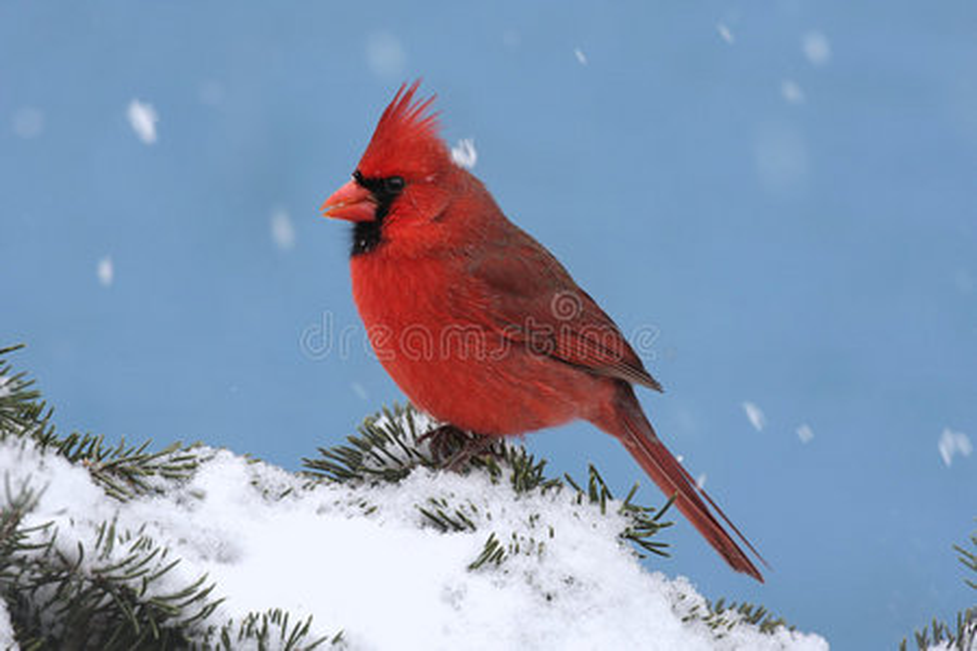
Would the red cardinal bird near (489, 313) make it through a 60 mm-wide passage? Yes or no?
No
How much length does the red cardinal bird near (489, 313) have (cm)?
20.8 cm
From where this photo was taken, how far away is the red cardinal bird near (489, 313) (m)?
0.563 m
